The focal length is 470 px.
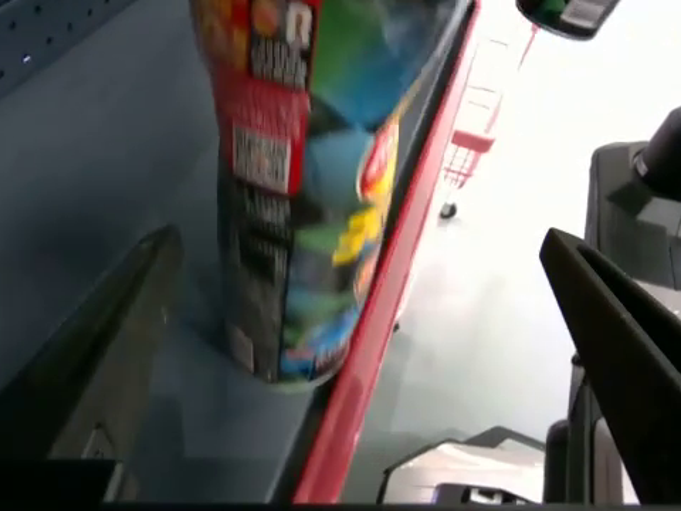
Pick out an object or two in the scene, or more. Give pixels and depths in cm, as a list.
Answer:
- grey shelf (33, 226): 26.8 cm
- can (301, 185): 11.6 cm
- pale floor (500, 327): 137.4 cm

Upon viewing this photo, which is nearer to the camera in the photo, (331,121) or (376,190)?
(331,121)

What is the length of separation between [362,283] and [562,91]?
2.212 metres

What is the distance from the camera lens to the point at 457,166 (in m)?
0.783

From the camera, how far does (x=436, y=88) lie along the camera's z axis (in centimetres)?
40.7

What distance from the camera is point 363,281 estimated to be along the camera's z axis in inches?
6.83

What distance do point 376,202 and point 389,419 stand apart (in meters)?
1.120

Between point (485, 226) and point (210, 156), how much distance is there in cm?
140.0

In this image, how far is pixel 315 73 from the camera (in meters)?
0.091

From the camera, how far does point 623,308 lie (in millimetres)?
96

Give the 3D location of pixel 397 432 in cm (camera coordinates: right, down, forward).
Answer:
(14.0, 43.9, 115.1)

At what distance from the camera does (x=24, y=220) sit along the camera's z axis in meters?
0.270

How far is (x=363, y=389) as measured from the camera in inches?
10.28

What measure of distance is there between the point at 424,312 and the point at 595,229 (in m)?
0.899

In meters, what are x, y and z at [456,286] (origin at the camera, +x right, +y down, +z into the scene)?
(0.349, 0.094, 1.431)

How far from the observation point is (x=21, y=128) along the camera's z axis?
12.38 inches

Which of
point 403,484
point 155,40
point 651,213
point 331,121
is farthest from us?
point 403,484

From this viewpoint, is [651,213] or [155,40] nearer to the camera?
[155,40]
